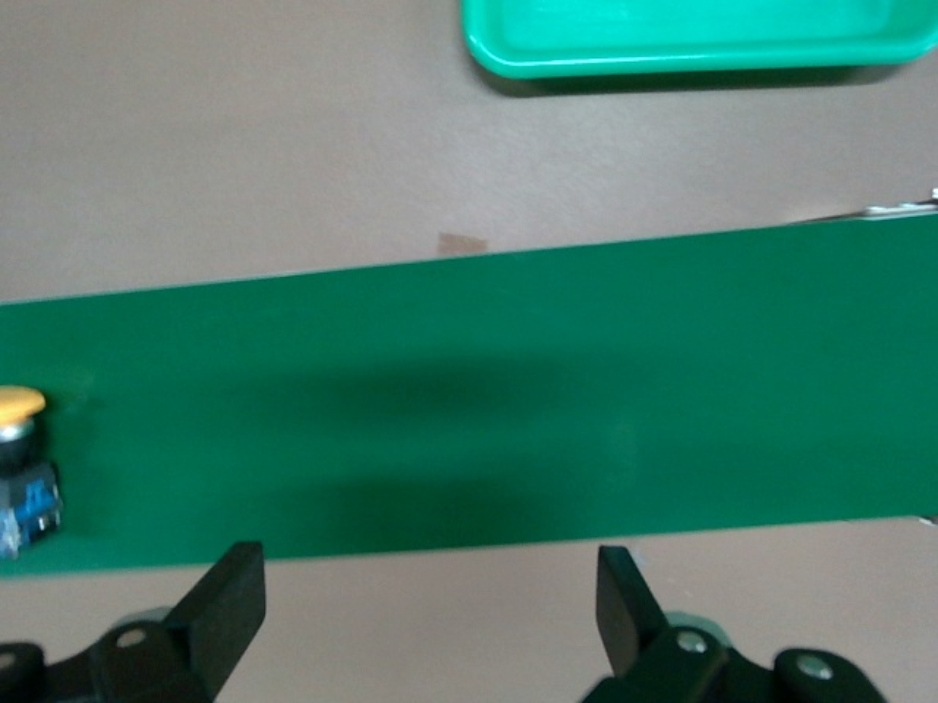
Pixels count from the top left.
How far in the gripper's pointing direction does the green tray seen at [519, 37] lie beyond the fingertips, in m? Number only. 0.18
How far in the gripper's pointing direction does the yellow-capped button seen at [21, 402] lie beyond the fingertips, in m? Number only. 0.12
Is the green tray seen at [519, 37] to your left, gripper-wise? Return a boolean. False
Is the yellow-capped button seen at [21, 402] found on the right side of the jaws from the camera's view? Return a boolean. False
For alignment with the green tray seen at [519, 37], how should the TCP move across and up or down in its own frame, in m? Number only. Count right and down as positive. [0.04, -0.22]
